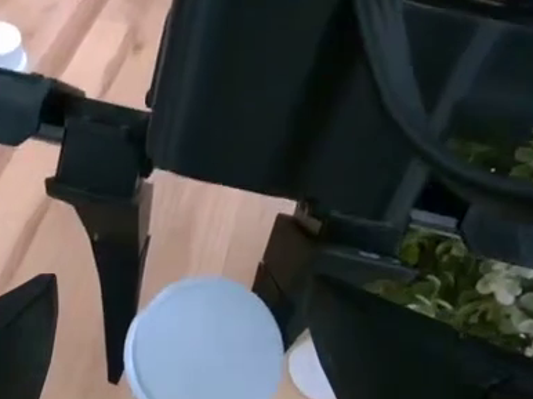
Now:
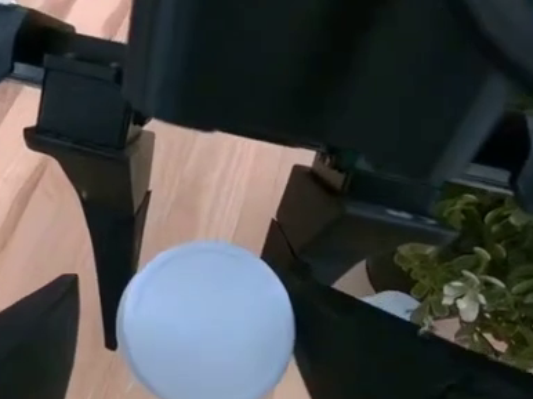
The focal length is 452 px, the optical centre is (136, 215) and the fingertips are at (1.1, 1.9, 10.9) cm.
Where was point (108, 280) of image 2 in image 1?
[114, 317]
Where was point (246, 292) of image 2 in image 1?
[240, 319]
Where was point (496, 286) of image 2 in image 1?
[446, 308]
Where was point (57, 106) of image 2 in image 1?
[74, 160]
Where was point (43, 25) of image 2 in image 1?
[63, 92]
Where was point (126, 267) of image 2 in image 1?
[131, 303]
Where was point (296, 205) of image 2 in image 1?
[280, 248]
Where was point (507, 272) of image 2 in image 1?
[457, 295]
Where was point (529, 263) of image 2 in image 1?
[471, 288]
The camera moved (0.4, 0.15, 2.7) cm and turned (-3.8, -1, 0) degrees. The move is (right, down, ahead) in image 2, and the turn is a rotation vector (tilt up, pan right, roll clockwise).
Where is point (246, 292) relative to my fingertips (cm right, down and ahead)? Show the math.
In image 1: (240, 319)
Lens distortion: small
With the camera's turn undone = (240, 319) rotated by (3.8, 1, 0) degrees = (247, 288)
Shift in y = 288 - 292 = -4 px, too small to triangulate
Depth by eye ~ 9.7 cm
Right of the camera = (x - centre x) * depth / focal length = (246 - 136) * 9.7 / 452 = 2.4 cm
Down from the camera = (y - centre y) * depth / focal length = (292 - 215) * 9.7 / 452 = 1.7 cm
Offset = (right, down, depth) - fingertips = (2.4, 1.7, 9.7) - (1.1, 1.9, 10.9) = (1.3, -0.2, -1.2) cm
Between the fingers? yes
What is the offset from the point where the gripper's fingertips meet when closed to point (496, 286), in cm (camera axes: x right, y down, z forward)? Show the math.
In image 1: (446, 308)
Lens distortion: small
With the camera's turn undone = (446, 308) rotated by (3.8, 1, 0) degrees = (454, 278)
Shift in x = 454 - 496 = -42 px
Pixels from centre = 454 - 136 = 318 px
Depth = (focal length * move right - pixels from centre * move ahead) / shift = (452 * 0.4 - 318 * 2.7) / (-42) = (180.8 - 858.6) / (-42) = -677.8 / (-42) = 16.1 cm
Right of the camera ~ 13.0 cm
Down from the camera ~ 2.6 cm
Offset = (right, down, depth) - fingertips = (13.0, 2.6, 16.1) - (1.1, 1.9, 10.9) = (11.9, 0.7, 5.2) cm
Between the fingers? no
